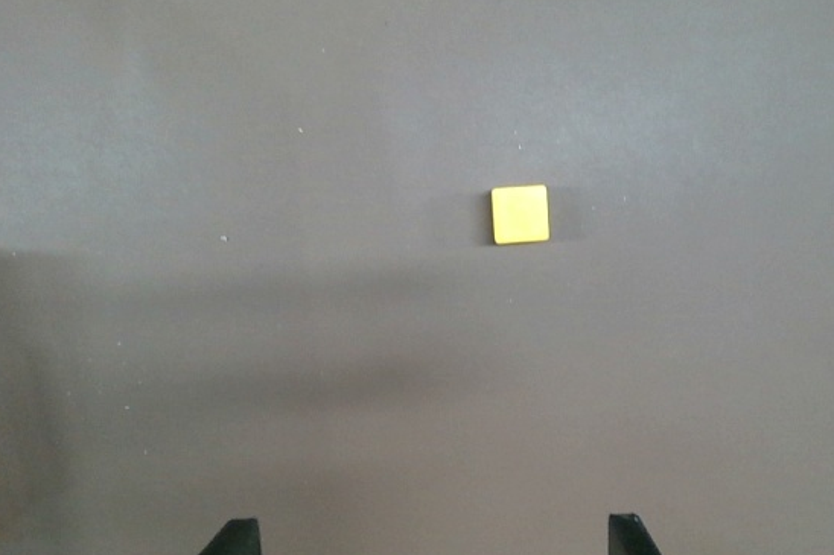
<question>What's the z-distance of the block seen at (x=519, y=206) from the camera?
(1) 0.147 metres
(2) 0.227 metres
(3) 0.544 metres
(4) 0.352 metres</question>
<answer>3</answer>
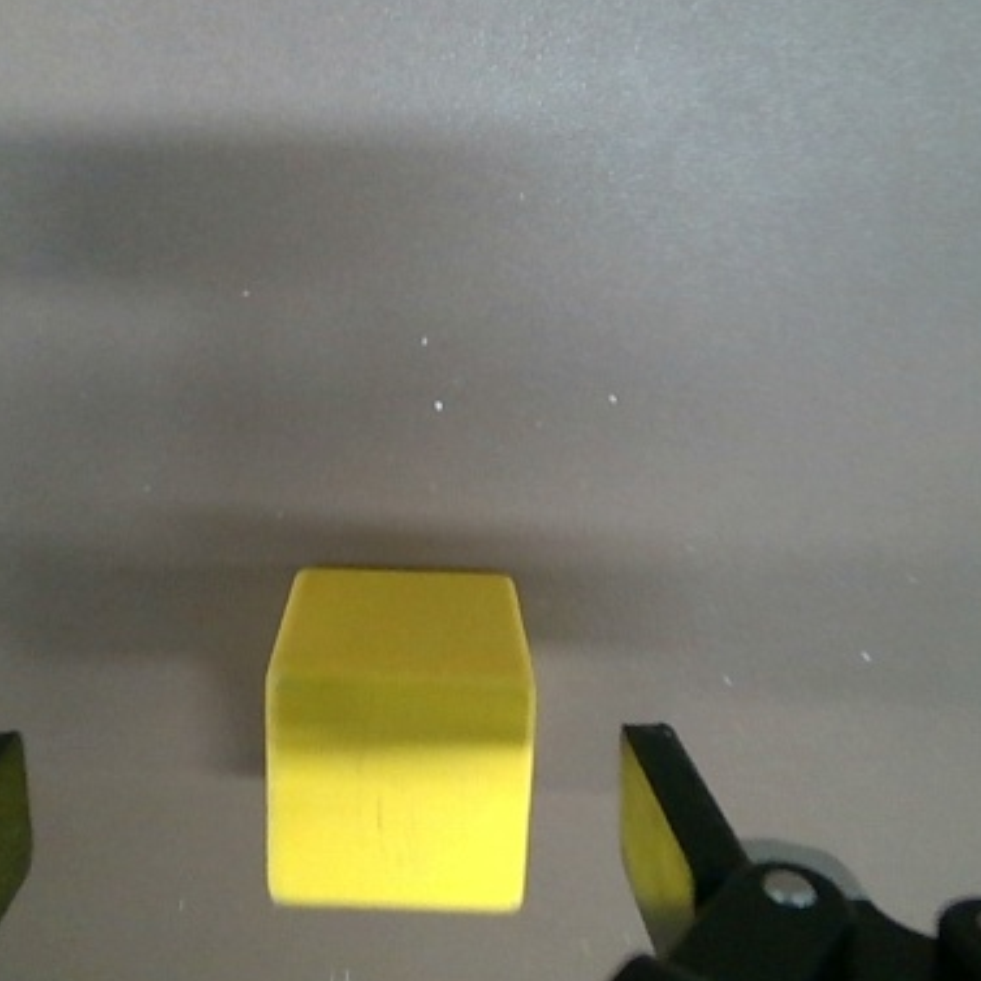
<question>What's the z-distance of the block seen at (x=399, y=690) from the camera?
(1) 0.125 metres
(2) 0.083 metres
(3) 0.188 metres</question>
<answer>3</answer>
